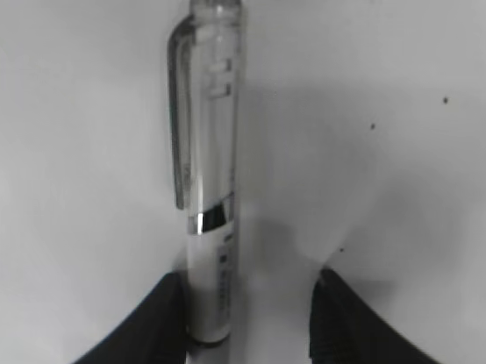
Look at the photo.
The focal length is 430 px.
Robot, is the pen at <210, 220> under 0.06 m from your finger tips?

yes

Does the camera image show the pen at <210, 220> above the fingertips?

yes

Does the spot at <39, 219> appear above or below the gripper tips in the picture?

above

